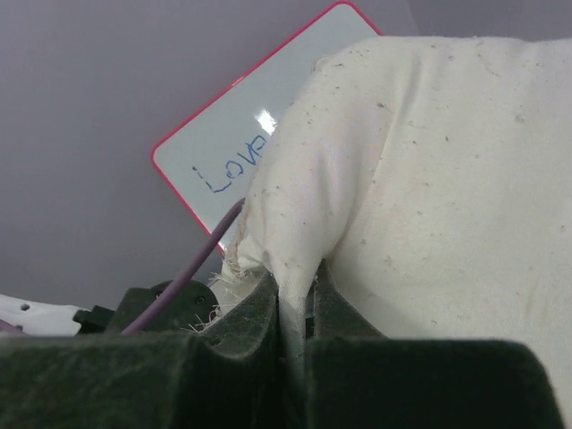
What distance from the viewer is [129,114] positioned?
2.040ft

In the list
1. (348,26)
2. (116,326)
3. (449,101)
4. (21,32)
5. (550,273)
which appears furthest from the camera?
(348,26)

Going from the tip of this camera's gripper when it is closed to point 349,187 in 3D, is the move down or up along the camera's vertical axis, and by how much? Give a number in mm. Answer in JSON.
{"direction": "up", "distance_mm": 30}

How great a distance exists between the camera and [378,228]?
0.146 metres

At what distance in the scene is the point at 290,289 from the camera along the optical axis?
0.108 m

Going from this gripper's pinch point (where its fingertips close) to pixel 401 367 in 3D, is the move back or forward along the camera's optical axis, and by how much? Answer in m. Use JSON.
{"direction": "back", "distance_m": 0.118}

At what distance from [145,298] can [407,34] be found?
2.396 feet

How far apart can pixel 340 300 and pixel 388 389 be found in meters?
0.069

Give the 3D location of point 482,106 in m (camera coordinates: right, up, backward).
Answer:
(0.083, 0.046, -0.158)

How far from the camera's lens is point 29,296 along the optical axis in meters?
0.672

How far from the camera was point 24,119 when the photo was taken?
1.888 ft

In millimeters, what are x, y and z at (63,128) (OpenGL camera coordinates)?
(-326, 127, -596)

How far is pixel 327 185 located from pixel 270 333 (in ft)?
0.239

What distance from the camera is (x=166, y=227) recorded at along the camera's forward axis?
0.712 metres

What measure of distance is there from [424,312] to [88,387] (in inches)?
4.94

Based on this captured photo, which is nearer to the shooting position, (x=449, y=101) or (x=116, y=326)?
(x=449, y=101)

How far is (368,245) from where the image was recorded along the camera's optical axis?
0.475 ft

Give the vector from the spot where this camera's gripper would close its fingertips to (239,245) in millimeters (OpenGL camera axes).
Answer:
(-23, 9, 12)

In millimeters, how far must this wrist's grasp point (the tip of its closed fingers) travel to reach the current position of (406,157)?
60

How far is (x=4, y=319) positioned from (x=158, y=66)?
17.20 inches

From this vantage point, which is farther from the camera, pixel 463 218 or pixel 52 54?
pixel 52 54

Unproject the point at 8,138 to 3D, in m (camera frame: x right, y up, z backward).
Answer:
(-0.391, 0.108, -0.577)

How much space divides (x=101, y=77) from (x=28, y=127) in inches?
4.90

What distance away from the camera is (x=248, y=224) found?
13.8cm

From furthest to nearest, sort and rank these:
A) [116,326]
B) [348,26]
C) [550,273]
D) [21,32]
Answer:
[348,26] → [21,32] → [116,326] → [550,273]

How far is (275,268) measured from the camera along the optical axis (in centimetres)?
12.0

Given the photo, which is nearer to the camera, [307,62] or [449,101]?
[449,101]
